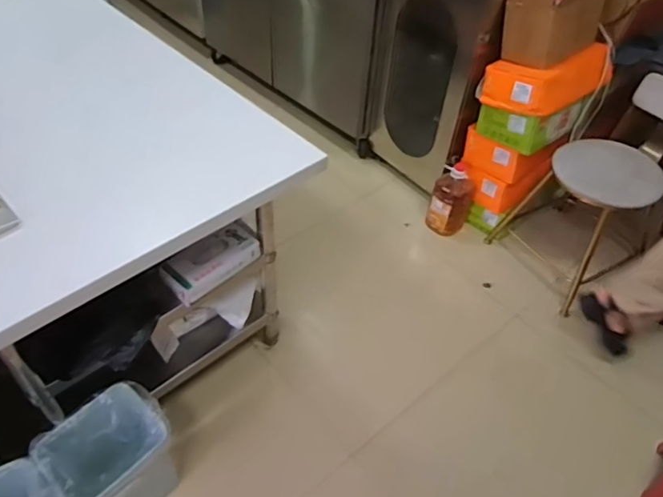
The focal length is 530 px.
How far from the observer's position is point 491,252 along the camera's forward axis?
2326 millimetres

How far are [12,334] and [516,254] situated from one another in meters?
1.910

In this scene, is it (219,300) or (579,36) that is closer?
(219,300)

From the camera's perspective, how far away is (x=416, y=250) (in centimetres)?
260.2

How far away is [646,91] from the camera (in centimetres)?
193.0

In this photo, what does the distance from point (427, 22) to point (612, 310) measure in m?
1.370

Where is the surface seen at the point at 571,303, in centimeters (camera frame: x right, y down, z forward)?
(86.8, 20.1, 198.6)

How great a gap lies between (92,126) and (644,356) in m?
1.852

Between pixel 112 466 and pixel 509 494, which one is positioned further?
pixel 509 494

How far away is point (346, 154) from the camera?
2656 millimetres

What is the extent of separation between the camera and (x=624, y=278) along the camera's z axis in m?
1.859

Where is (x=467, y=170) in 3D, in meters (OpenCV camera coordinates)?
(0.532, -0.306, 2.128)

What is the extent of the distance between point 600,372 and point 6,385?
1955 millimetres

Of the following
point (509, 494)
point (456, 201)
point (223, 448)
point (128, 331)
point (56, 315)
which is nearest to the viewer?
point (56, 315)

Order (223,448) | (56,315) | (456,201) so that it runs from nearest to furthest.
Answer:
(56,315)
(223,448)
(456,201)

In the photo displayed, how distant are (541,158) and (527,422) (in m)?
0.968

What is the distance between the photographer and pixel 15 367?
1.117 metres

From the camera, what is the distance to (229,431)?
5.983ft

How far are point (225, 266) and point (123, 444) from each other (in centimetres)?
55.5

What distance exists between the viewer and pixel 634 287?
1820mm

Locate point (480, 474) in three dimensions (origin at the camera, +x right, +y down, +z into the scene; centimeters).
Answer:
(44.1, 67.3, 161.1)

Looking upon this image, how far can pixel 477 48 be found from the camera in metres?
1.895

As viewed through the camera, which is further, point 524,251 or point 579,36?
point 524,251
